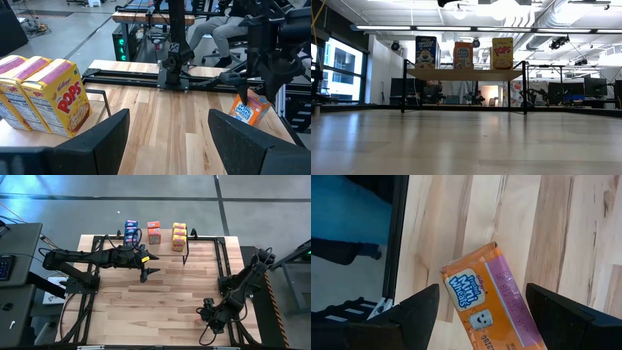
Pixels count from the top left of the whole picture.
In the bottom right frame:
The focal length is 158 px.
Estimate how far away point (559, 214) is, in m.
0.200
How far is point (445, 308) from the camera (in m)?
0.231
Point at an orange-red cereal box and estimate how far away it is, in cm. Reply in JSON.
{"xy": [492, 302], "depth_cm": 9.4}
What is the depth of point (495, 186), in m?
0.213
